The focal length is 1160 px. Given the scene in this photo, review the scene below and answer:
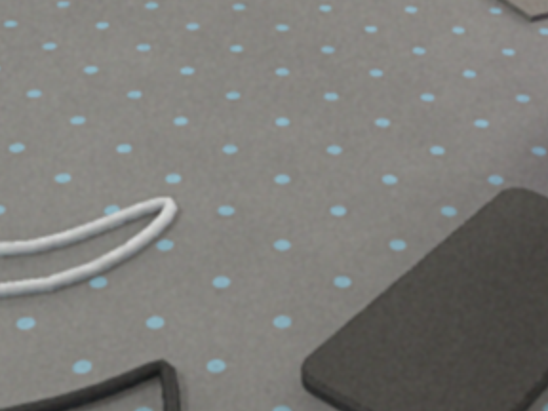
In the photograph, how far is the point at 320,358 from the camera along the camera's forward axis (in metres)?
0.427

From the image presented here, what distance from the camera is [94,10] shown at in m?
0.673

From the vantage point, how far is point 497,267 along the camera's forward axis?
0.470m

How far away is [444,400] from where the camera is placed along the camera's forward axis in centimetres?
40.8

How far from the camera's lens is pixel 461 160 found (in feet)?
1.800

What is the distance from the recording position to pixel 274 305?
18.28 inches

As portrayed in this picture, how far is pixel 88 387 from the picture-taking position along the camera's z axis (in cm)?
41.9

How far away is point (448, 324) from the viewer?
1.449ft
